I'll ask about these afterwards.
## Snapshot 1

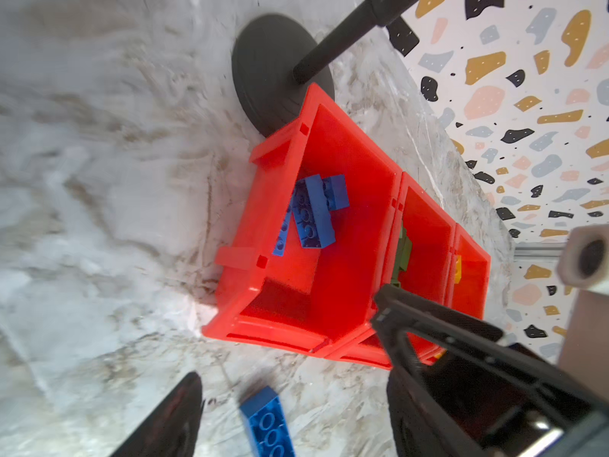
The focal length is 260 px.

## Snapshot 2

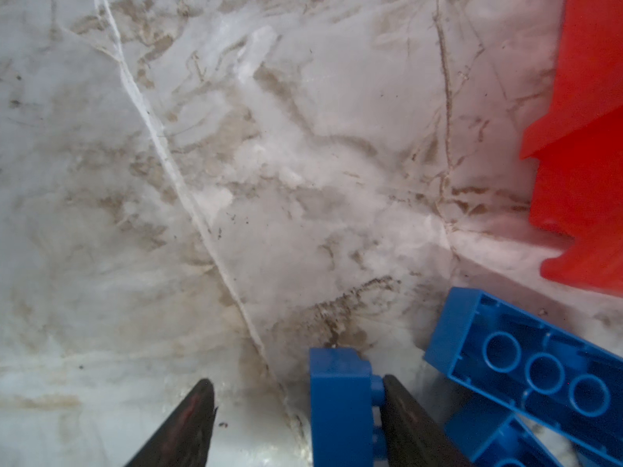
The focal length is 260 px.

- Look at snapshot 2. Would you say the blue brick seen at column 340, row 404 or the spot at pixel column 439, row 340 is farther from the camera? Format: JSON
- {"estimate": "spot at pixel column 439, row 340"}
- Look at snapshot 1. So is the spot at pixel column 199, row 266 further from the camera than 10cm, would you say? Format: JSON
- {"estimate": true}
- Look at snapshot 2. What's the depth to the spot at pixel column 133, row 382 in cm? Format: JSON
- {"estimate_cm": 11.0}
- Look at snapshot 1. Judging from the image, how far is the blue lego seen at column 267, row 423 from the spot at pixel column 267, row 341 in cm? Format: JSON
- {"estimate_cm": 7.3}
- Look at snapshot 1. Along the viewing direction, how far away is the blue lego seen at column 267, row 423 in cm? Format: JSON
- {"estimate_cm": 21.5}
